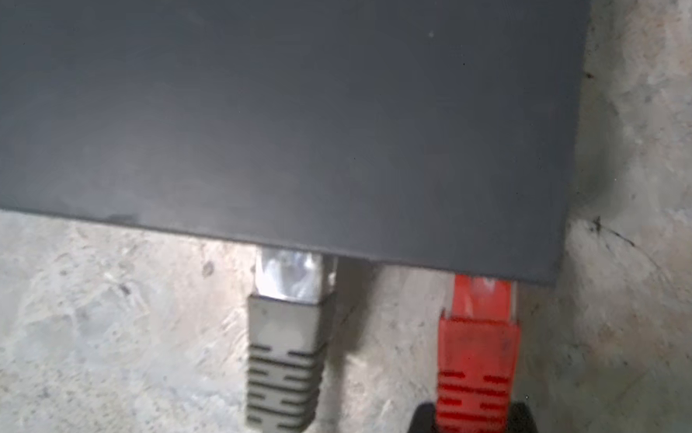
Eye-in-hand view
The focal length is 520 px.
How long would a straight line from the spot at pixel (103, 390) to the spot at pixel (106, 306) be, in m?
0.017 meters
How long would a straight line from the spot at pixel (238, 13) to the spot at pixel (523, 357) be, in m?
0.079 meters
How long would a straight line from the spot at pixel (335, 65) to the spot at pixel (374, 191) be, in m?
0.020 meters
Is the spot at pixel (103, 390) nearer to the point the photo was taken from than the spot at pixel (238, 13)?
no
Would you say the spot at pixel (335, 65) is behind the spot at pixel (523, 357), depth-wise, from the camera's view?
no
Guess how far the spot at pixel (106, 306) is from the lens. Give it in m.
0.129 meters
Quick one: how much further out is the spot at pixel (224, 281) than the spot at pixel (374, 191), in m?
0.037 meters
